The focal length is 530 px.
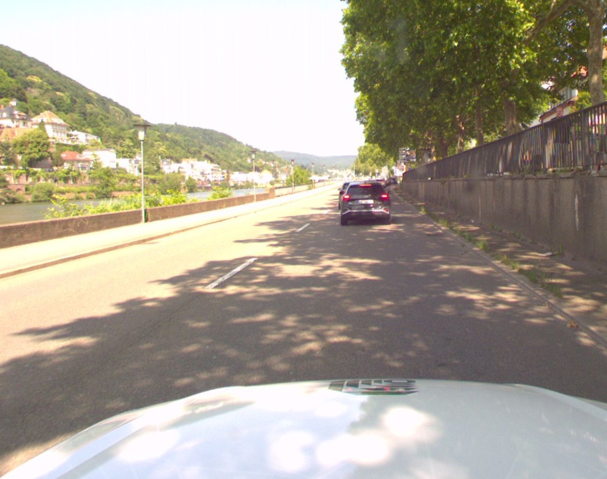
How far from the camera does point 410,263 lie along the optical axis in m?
9.85

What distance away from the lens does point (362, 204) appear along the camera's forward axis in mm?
17942

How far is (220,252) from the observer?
12.8m

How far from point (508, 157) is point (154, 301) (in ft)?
30.7

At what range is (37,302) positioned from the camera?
8.08m

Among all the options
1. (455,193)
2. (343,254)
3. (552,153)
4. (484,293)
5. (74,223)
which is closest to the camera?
(484,293)

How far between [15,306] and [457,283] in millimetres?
6074

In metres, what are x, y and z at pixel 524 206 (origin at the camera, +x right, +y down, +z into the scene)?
(4.85, -0.71, 11.13)

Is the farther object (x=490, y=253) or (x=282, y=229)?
(x=282, y=229)

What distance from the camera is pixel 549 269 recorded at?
7.73 m

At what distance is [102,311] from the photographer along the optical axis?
7.13 meters

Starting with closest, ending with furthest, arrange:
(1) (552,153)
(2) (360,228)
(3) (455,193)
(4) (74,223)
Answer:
(1) (552,153), (2) (360,228), (4) (74,223), (3) (455,193)

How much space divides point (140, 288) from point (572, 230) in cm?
694

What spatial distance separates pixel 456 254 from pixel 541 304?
4719mm

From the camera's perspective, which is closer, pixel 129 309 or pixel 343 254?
pixel 129 309

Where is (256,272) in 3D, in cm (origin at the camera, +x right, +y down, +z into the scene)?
(-75, 53, 947)

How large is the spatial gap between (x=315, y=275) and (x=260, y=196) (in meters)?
38.2

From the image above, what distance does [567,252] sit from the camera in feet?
28.4

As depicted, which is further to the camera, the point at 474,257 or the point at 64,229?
the point at 64,229

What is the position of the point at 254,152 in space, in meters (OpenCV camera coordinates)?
(-3.82, -7.13, 44.07)

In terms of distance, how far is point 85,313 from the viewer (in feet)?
23.5

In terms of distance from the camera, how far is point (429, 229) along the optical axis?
16.4 m

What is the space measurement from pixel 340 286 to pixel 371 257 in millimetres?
3008
